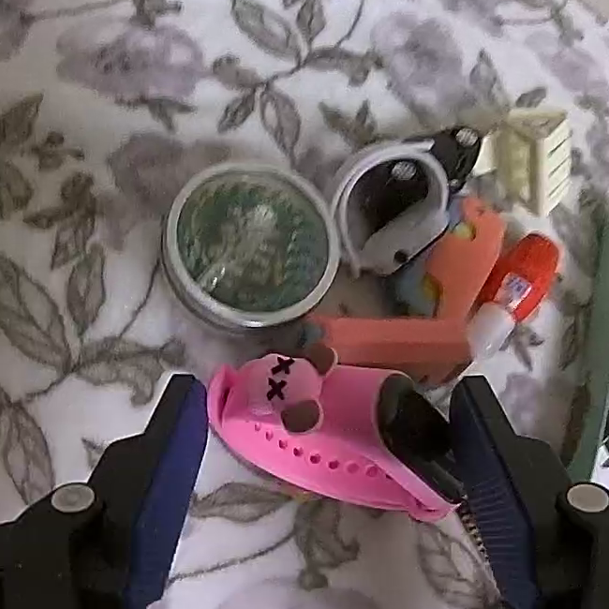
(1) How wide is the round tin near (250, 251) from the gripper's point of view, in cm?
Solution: 7.0 centimeters
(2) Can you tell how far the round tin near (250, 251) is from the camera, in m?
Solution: 0.225 meters
